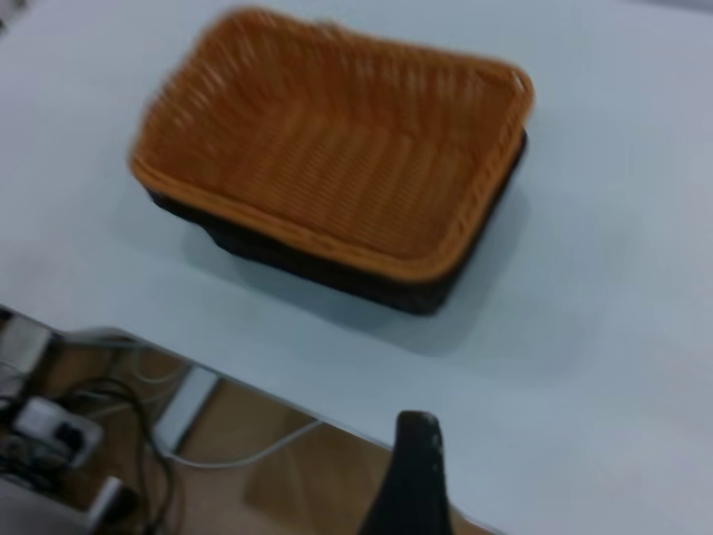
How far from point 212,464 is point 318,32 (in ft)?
2.974

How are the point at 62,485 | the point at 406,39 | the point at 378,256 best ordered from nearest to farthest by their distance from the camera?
the point at 378,256 → the point at 406,39 → the point at 62,485

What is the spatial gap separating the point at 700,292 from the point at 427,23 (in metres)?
0.428

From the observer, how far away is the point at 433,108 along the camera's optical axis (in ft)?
1.940

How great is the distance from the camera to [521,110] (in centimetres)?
50.0

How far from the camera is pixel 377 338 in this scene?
585mm

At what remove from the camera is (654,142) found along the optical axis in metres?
0.645

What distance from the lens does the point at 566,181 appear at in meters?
0.638

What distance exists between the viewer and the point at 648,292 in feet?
1.862

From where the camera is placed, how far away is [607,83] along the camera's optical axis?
694 millimetres

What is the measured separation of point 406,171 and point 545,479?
11.40 inches

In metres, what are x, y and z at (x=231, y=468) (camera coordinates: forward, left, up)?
(1.260, 0.221, -0.361)

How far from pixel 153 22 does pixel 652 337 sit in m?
0.699

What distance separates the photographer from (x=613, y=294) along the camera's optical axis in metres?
0.571

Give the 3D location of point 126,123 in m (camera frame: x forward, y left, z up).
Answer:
(0.780, 0.256, 0.172)

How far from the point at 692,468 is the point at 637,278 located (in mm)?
161

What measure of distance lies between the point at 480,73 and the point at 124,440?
1.073 metres

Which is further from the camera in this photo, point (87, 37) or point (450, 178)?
point (87, 37)

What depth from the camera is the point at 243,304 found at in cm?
62.5

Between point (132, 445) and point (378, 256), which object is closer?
point (378, 256)

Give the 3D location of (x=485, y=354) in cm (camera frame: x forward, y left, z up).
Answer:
(56.1, -11.1, -6.7)

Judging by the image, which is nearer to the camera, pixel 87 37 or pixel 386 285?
pixel 386 285

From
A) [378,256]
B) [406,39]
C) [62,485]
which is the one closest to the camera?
[378,256]
